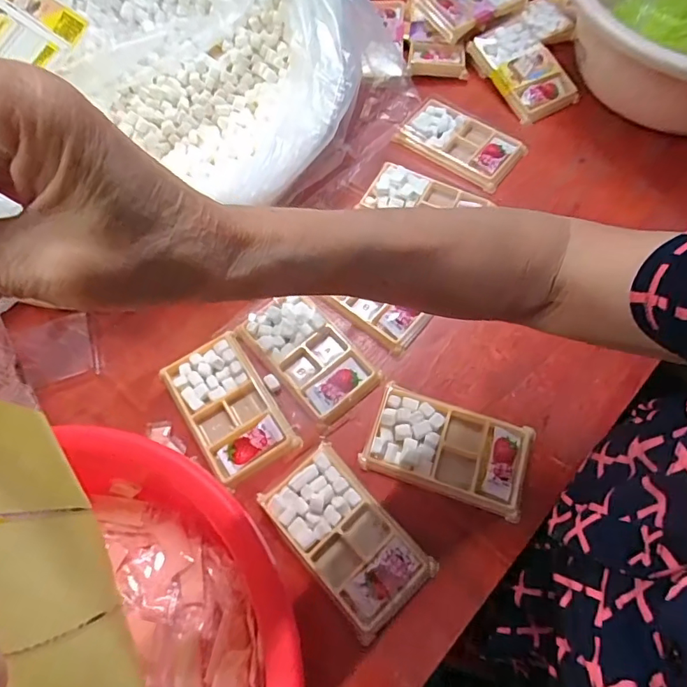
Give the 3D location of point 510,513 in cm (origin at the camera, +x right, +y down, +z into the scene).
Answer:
(13.5, 13.8, 40.0)

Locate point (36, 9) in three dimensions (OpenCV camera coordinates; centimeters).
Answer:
(-29.4, -32.0, 45.3)

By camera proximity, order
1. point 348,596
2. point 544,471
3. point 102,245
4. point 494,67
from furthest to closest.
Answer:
point 494,67 > point 544,471 > point 348,596 > point 102,245

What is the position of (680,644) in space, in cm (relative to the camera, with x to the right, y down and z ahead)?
(13.2, 11.8, 19.7)

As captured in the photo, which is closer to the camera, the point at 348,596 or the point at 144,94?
the point at 348,596

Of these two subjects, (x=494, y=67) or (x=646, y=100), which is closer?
(x=646, y=100)

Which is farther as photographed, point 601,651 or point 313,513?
point 313,513

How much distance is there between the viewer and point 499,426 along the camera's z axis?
42.9 cm

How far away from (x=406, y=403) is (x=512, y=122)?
0.37 metres

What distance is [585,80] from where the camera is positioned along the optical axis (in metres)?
0.60

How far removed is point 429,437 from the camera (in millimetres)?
420

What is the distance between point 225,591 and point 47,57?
486 mm

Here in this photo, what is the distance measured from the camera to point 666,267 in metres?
0.23

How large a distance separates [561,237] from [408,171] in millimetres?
306

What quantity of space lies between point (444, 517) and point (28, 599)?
32.5 cm

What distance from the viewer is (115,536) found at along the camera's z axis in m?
0.36

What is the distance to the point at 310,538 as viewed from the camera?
0.39 meters

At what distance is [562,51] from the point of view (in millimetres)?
617

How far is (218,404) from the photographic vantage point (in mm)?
444

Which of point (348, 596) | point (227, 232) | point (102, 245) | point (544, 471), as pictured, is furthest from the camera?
point (544, 471)

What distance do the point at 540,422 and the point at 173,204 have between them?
0.38 m

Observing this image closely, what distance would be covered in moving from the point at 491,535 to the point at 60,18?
1.971ft

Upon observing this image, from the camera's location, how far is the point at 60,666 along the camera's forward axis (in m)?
0.16
